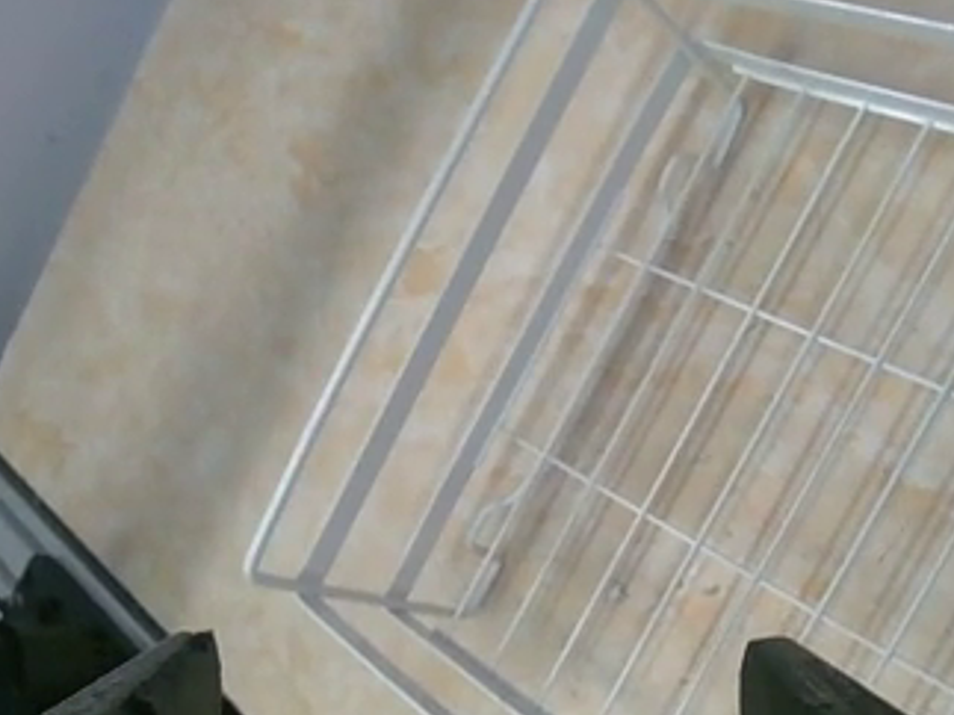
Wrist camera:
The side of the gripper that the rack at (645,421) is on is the right.
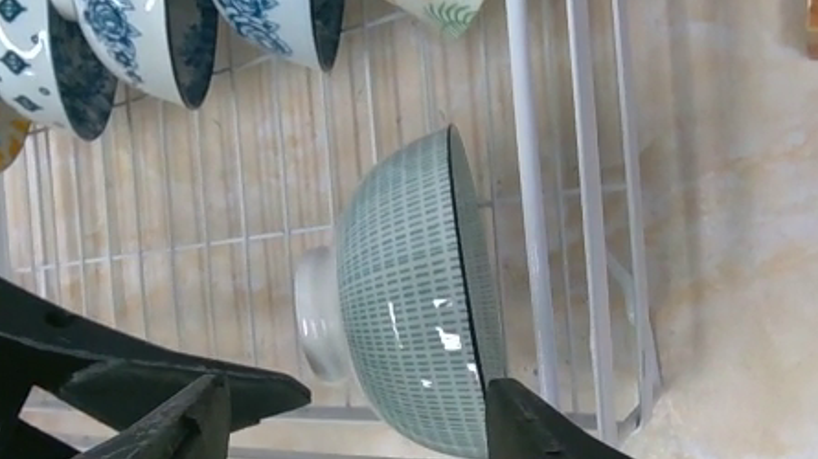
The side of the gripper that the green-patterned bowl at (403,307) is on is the right.
